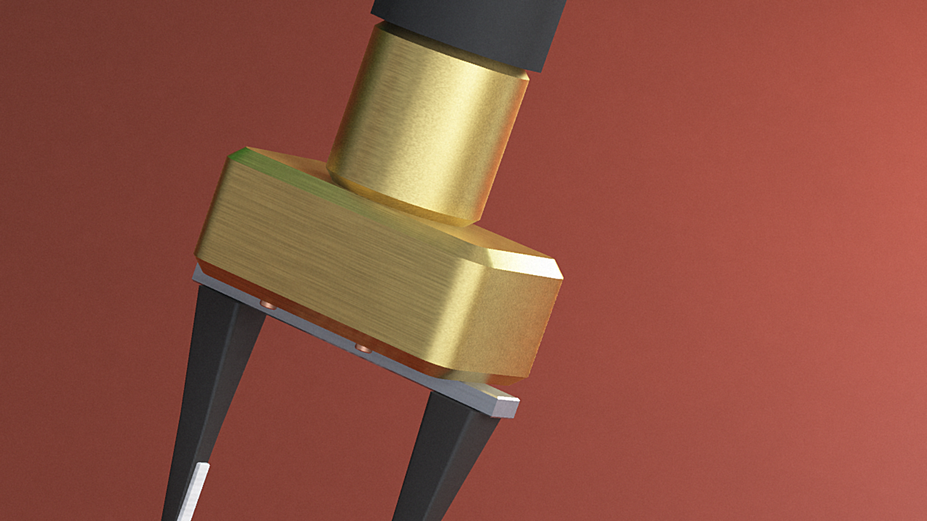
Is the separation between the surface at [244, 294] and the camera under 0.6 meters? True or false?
False
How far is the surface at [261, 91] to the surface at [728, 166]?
0.24 meters
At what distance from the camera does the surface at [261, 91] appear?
1.71 meters
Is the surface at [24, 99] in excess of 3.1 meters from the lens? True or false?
False
